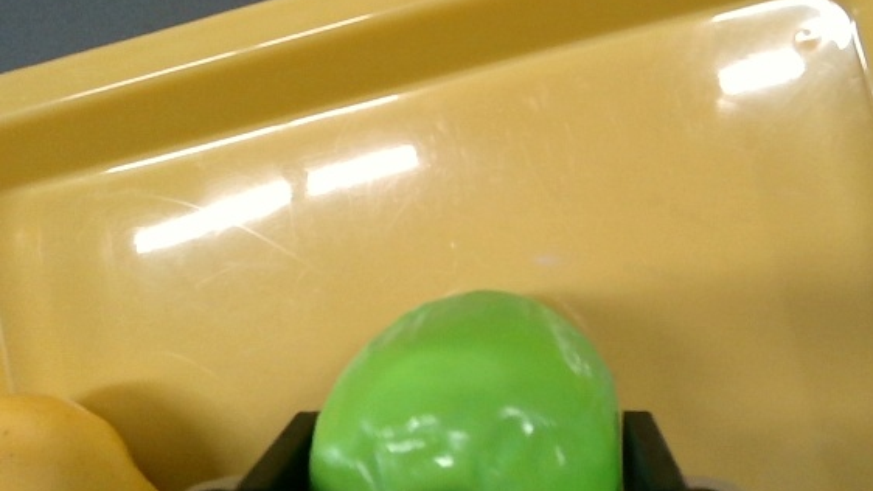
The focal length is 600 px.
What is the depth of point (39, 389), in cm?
19.2
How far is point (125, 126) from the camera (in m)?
0.175
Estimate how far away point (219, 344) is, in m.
0.188
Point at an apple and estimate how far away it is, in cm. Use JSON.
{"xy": [466, 421], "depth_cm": 11.8}
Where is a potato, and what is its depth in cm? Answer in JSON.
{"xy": [53, 468], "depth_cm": 14.6}
